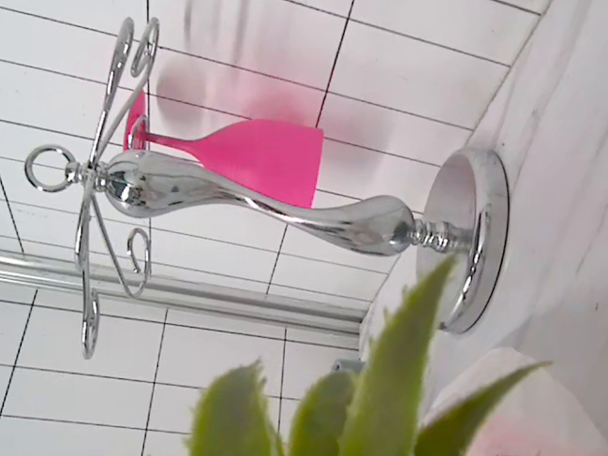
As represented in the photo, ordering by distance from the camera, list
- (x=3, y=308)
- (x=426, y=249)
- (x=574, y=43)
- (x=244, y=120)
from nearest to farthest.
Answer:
1. (x=574, y=43)
2. (x=426, y=249)
3. (x=244, y=120)
4. (x=3, y=308)

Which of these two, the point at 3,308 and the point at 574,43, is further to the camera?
the point at 3,308

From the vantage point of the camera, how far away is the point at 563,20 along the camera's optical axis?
0.45 meters

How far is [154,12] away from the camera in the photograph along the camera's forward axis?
56.5cm

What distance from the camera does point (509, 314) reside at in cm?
45.0

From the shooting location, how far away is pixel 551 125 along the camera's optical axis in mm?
439

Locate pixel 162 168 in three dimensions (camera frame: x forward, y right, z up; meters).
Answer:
(0.495, -0.102, 0.039)

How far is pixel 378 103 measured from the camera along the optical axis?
24.06 inches

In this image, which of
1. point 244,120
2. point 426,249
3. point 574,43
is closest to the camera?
point 574,43

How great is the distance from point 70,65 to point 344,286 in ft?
1.41

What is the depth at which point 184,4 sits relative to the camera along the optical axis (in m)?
0.56

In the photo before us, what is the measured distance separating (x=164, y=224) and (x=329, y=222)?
34.7 centimetres

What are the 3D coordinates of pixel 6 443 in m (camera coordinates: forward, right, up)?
(0.778, -0.348, -0.242)

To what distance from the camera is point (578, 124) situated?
15.86 inches

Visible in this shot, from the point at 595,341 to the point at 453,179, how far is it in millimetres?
243

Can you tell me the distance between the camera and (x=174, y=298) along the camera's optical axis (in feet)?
2.98

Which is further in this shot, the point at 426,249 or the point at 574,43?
the point at 426,249

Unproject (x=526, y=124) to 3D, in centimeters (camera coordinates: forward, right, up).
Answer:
(47.8, 17.4, 7.4)

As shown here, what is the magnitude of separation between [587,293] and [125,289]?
2.239 feet

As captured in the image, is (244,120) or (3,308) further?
(3,308)

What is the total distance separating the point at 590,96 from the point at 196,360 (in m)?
0.64

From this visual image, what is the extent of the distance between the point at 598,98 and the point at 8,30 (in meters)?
0.49

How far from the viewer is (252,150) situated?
593mm
